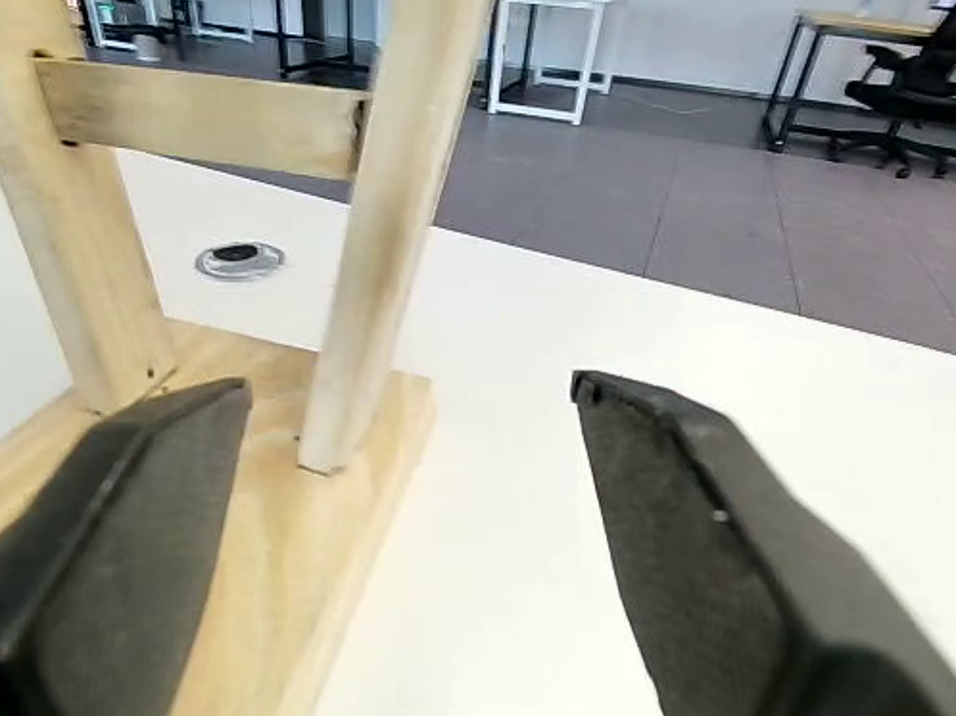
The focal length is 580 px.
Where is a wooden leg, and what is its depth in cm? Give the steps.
Pixel: (402, 190)
Edges: (366, 133), (449, 149)
Apparent span = √((449 − 366)² + (149 − 133)²) = 85 px
Real span ≈ 2.3 cm
Depth = focal length × real span ÷ apparent span = 580 × 2.3 ÷ 85 = 15.7 cm
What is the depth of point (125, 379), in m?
0.237
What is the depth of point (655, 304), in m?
0.381
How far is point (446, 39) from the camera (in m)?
0.141
